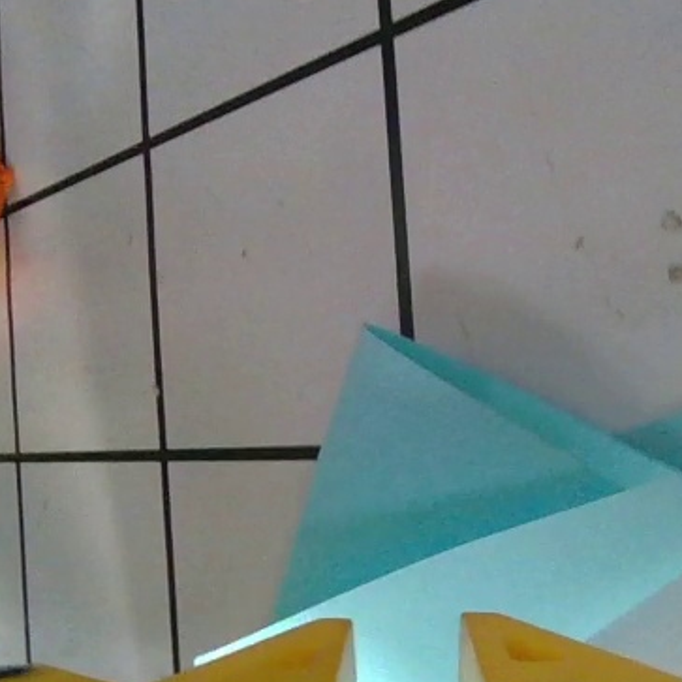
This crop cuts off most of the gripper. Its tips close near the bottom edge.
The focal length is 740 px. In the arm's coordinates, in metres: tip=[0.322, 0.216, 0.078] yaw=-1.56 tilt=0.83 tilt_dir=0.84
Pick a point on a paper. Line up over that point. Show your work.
Paper: at (466, 496)
Spot straight below the gripper: (601, 575)
Offset right in the image ≈ -0.024 m
Offset up in the image ≈ 0.014 m
Image right, in the arm's axes = (cos(yaw), sin(yaw)) = (cos(-1.56), sin(-1.56)) = (0.011, -1.000)
Image up, in the arm's axes = (-sin(yaw), cos(yaw)) = (1.000, 0.011)
Move = offset right × image right + offset up × image up = -0.024 × (0.011, -1.000) + 0.014 × (1.000, 0.011) = (0.014, 0.024) m
Target = tip + move = (0.322, 0.216) + (0.014, 0.024) = (0.336, 0.240) m
Distance to move = √(0.014² + 0.024²) = 0.028 m
Already lined up (within 0.02 m)? 0.028 ≥ 0.02, so no
